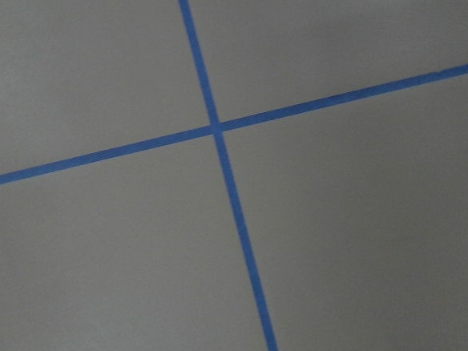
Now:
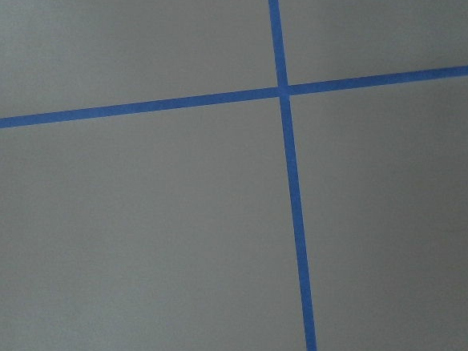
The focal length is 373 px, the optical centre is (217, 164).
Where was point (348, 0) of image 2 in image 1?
[266, 36]
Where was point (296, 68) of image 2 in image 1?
[225, 105]
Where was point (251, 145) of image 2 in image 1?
[192, 183]
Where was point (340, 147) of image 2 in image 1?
[277, 175]
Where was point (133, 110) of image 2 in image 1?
[76, 164]
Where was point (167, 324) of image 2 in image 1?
out of view
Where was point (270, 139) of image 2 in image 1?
[209, 175]
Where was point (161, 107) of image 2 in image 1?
[102, 158]
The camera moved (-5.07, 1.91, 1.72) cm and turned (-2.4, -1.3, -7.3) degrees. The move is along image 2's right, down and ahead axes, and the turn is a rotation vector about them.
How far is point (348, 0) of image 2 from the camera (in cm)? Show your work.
Match in image 1: (266, 36)
Lens distortion: small
With the camera's turn undone = (266, 36) rotated by (2.4, 1.3, 7.3) degrees = (293, 26)
Parallax in x = 293 - 348 = -55 px
Pixels from centre = 293 - 217 = 76 px
Depth = (focal length * move right - pixels from centre * move ahead) / parallax = (373 * (-5.07) - 76 * 1.72) / (-55) = (-1891.11 - 130.72) / (-55) = -2021.83 / (-55) = 36.8 cm
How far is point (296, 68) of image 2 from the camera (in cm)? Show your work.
Match in image 1: (225, 105)
Lens distortion: small
With the camera's turn undone = (225, 105) rotated by (2.4, 1.3, 7.3) degrees = (242, 91)
Parallax in x = 242 - 296 = -54 px
Pixels from centre = 242 - 217 = 25 px
Depth = (focal length * move right - pixels from centre * move ahead) / parallax = (373 * (-5.07) - 25 * 1.72) / (-54) = (-1891.11 - 43) / (-54) = -1934.11 / (-54) = 35.8 cm
